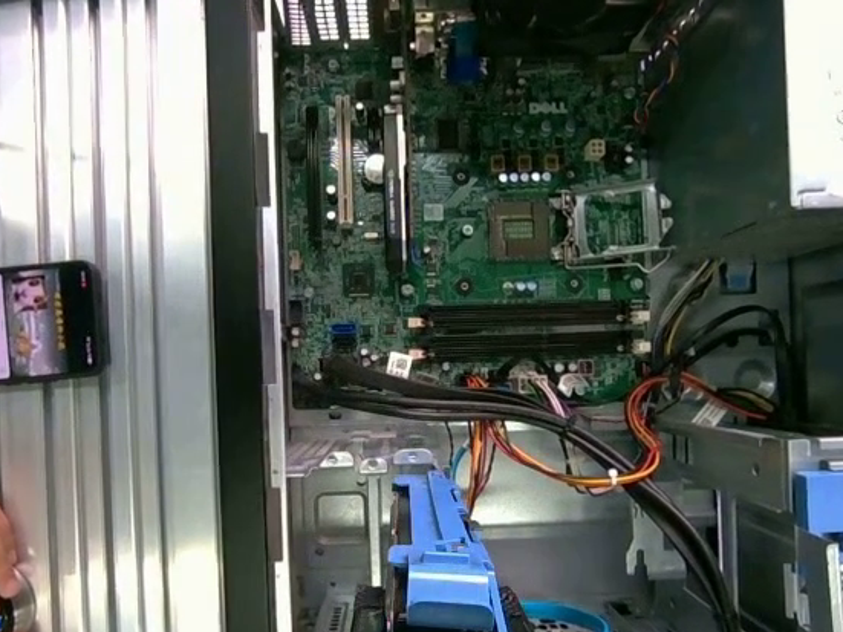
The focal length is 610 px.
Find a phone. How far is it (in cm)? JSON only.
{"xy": [6, 325], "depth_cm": 41.0}
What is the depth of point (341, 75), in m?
0.41
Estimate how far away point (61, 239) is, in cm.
42.3
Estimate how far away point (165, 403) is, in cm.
42.5
